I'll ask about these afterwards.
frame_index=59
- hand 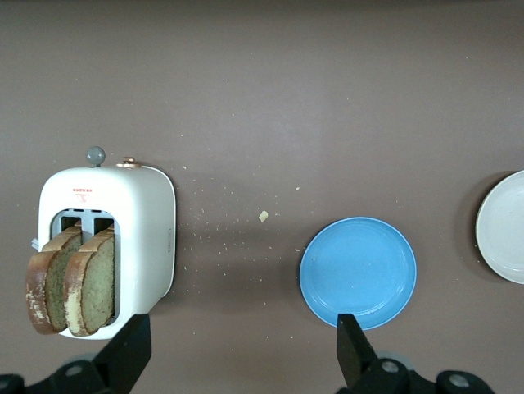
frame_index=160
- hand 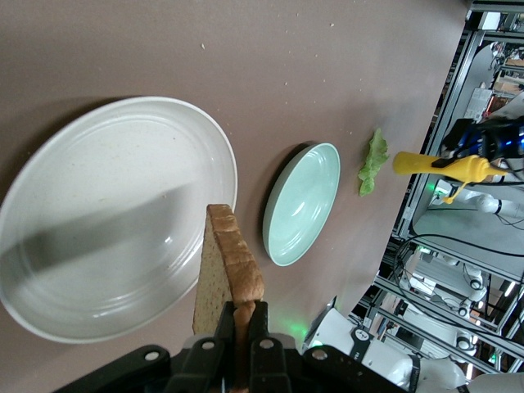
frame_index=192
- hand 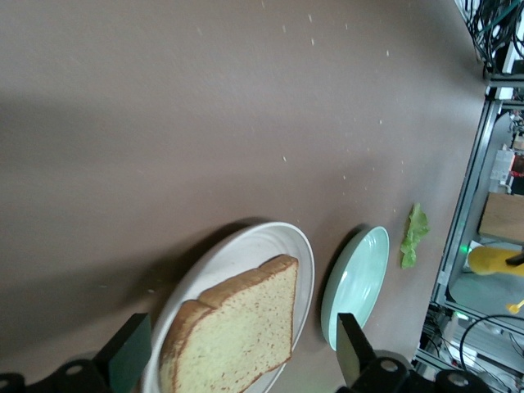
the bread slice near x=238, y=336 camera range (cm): 26.9
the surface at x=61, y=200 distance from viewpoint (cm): 15.9
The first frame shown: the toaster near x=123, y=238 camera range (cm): 38.9
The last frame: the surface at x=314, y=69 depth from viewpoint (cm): 29.9
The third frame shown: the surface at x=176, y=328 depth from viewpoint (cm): 22.0
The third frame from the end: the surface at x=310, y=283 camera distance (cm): 54.7
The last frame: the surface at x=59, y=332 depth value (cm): 17.4
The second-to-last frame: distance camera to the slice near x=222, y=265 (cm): 16.8
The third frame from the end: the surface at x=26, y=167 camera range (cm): 54.0
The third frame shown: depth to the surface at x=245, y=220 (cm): 27.5
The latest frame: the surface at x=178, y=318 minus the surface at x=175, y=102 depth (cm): 3.1
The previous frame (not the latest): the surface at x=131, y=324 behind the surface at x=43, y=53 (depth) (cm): 10.7
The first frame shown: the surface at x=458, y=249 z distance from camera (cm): 55.1
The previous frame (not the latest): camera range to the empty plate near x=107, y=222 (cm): 24.3
